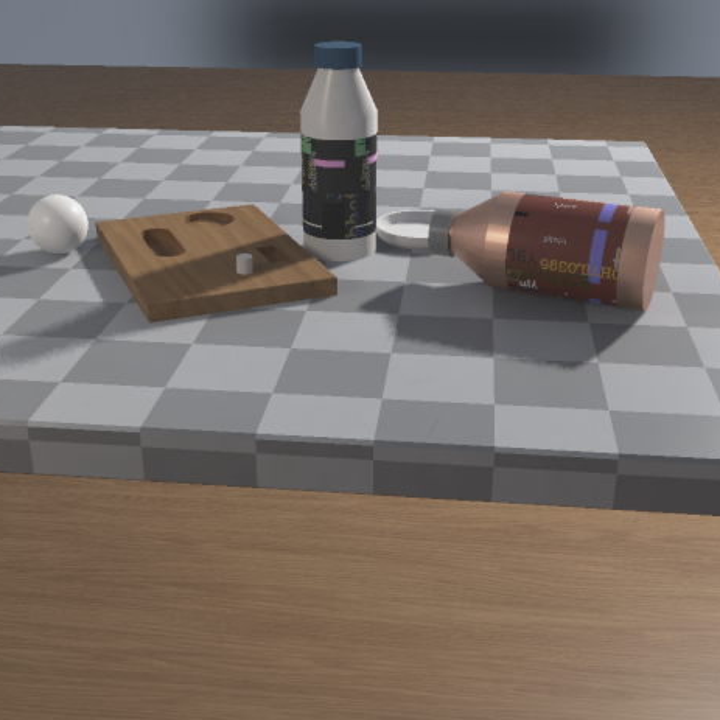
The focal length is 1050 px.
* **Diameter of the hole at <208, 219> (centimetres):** 3.8 cm
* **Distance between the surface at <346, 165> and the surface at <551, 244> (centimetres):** 15.1 cm
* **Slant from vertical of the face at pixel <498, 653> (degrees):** 90 deg
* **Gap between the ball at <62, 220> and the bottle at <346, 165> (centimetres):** 14.7 cm
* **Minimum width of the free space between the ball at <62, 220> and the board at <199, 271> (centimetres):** 1.0 cm
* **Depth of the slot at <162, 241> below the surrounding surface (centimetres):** 1.0 cm
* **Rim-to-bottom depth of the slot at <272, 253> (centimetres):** 0.6 cm
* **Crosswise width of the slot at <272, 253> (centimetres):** 1.3 cm
